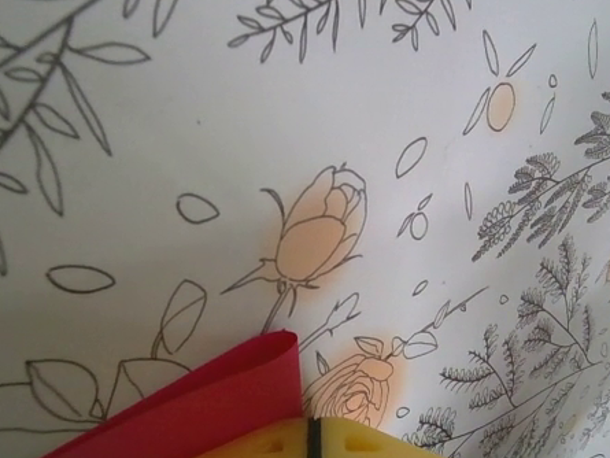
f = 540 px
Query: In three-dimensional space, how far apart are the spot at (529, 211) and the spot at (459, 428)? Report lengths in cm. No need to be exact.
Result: 6
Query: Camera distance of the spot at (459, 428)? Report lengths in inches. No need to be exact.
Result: 5
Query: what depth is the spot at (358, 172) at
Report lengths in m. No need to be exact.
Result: 0.08
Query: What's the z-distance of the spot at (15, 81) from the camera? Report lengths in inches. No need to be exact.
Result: 2
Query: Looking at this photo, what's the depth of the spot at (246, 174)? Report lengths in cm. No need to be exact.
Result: 7
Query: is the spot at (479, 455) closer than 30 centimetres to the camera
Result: Yep.
